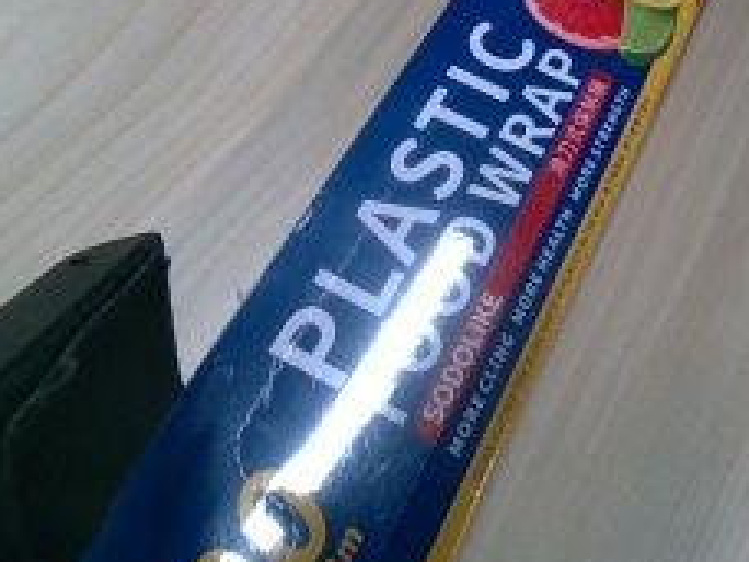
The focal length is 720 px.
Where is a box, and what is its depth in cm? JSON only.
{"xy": [297, 501], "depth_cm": 10.5}
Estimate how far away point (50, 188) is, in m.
0.18
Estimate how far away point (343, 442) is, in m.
0.11
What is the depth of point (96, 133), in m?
0.18
